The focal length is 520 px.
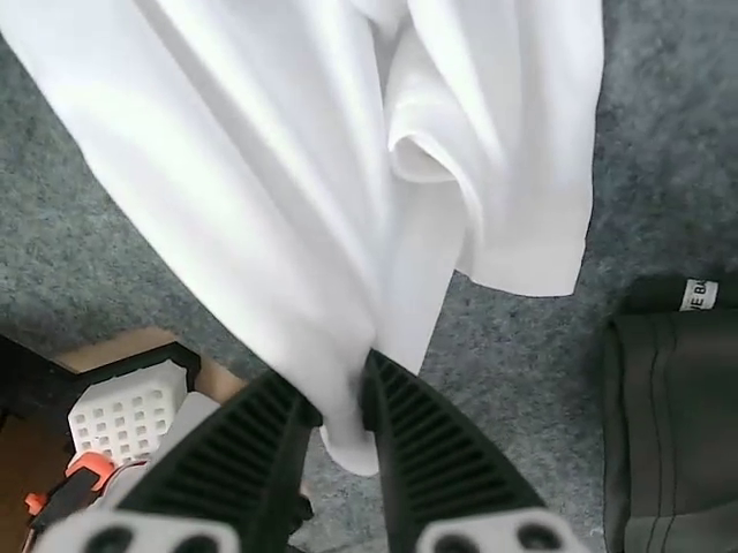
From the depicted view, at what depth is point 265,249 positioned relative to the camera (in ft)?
0.417

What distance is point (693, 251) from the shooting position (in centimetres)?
19.4

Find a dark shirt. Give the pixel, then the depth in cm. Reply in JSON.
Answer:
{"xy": [675, 426], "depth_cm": 20.4}

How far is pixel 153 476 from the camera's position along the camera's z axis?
0.085 metres

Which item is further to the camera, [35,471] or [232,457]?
[35,471]

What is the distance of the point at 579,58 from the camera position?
0.149 m

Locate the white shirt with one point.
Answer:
(300, 196)

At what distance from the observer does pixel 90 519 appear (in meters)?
0.072

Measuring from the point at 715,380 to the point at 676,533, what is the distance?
0.078 meters

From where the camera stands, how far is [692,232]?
19.0 centimetres

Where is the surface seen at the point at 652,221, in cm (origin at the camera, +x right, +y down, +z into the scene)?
(9.8, -2.0, 18.9)

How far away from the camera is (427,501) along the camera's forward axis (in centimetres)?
8.4

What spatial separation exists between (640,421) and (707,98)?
0.119 metres

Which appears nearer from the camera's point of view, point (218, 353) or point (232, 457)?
point (232, 457)

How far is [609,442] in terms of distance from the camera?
0.210 meters

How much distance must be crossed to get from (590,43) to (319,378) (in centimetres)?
12.1

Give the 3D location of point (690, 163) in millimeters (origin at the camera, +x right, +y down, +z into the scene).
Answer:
(106, -39, 178)

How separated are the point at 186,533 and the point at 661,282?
0.189 metres

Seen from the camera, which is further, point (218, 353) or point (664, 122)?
point (218, 353)
